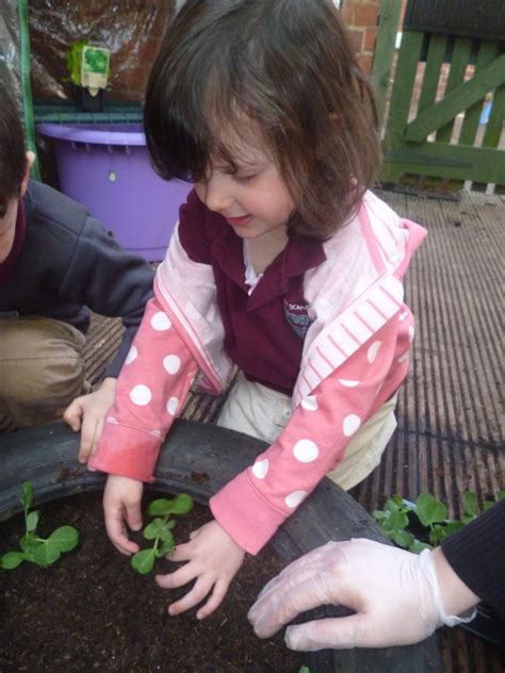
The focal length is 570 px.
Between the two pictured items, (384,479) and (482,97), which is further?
(482,97)

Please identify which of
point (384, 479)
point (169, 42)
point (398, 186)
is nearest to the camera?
point (169, 42)

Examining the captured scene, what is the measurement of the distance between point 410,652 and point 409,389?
3.16 ft

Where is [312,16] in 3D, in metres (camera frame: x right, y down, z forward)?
(0.06, -0.34, 0.61)

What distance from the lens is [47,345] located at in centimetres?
114

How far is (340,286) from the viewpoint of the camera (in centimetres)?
73

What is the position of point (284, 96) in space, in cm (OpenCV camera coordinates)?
(3, -25, 60)

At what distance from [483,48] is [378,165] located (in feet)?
7.89

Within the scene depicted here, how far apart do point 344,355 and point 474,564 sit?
0.27 metres

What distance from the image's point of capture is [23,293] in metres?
1.05

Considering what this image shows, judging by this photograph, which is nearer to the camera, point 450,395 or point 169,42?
point 169,42

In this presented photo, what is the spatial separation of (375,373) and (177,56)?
431 millimetres

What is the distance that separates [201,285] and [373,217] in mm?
307

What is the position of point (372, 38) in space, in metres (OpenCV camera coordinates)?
(0.55, -1.37, 2.62)

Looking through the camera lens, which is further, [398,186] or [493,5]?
[398,186]

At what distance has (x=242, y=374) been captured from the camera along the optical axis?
1.23 m

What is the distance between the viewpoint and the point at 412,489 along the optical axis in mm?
1140

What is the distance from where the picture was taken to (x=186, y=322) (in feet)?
2.97

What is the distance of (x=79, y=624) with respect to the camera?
0.70 m

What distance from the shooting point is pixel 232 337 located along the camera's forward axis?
100 cm

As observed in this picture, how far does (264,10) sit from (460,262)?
1842mm

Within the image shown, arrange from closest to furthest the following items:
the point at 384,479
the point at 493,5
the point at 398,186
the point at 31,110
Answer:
the point at 384,479 → the point at 31,110 → the point at 493,5 → the point at 398,186

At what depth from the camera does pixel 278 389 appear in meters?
1.08
